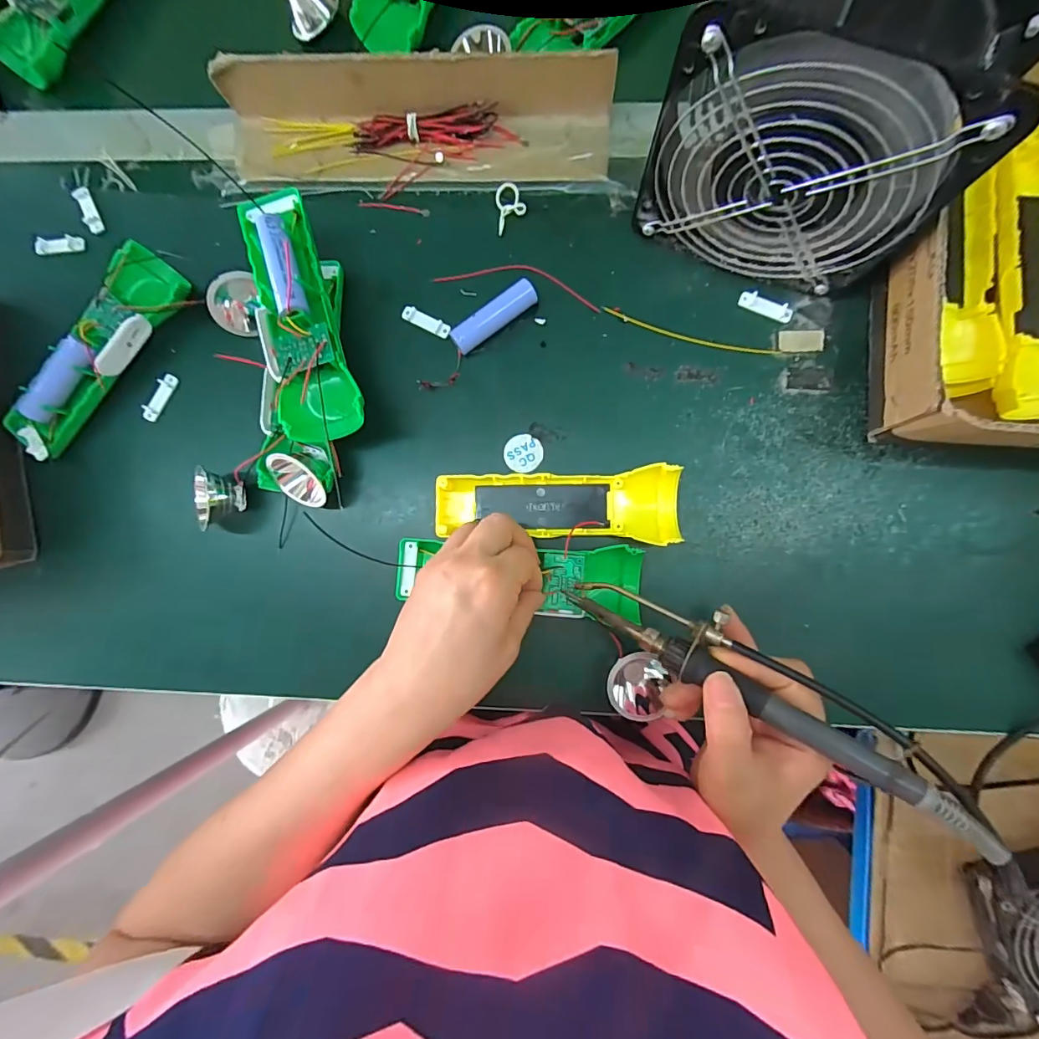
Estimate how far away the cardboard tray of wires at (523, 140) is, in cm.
33.5
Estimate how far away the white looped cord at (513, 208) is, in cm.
34.5
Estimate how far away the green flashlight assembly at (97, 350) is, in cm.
34.7
